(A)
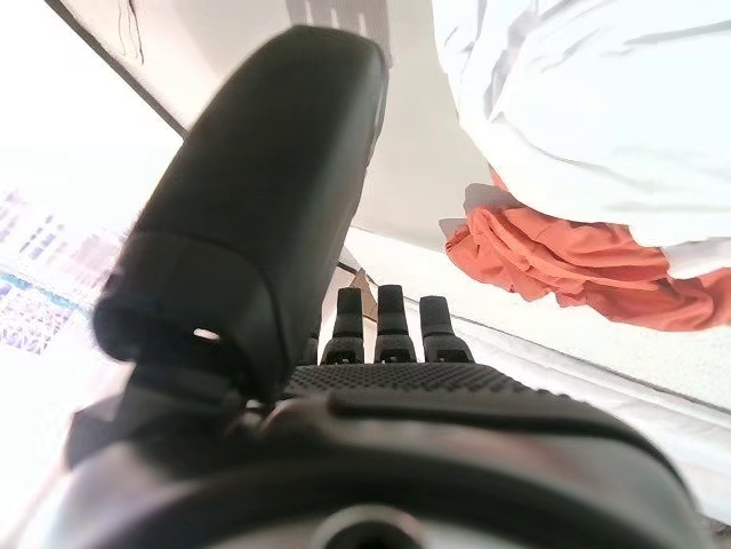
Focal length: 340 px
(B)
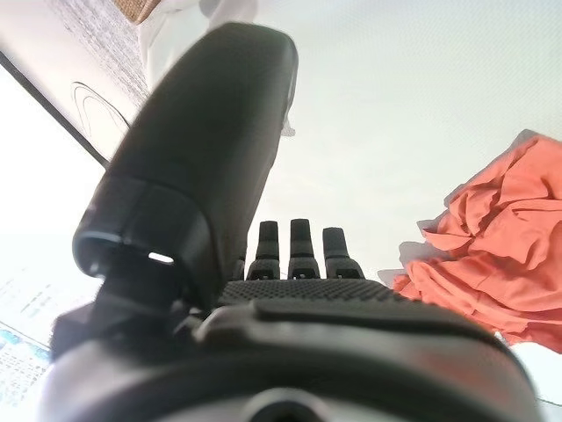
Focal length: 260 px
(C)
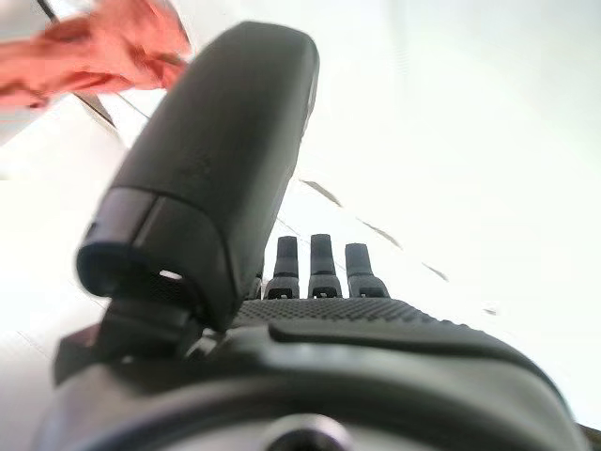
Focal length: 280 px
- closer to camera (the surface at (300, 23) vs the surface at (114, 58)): the surface at (300, 23)
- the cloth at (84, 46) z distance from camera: 353 millimeters
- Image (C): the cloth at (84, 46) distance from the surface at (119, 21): 55 millimeters
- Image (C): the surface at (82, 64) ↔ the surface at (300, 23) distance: 278 millimeters
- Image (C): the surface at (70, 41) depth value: 347 millimeters
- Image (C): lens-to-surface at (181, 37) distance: 400 millimeters
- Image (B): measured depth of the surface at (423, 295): 399 millimeters
